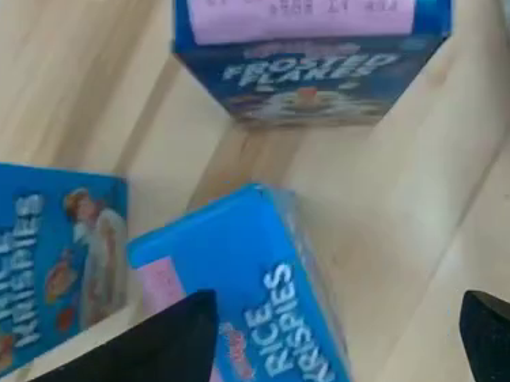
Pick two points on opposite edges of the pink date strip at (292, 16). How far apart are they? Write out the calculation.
Actual size ≈ 5.4 cm
Edges: (189, 16), (412, 16)
Size in the image = 412 − 189 = 223 px
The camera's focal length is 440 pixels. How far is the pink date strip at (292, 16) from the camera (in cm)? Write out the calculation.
Depth = focal length × actual size / size in the image = 440 × 5.4 / 223 = 10.7 cm
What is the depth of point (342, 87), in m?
0.156
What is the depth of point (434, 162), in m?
0.227
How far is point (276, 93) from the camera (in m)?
0.158
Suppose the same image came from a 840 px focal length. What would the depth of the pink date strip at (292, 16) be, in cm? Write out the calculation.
Depth = focal length × actual size / size in the image = 840 × 5.4 / 223 = 20.3 cm
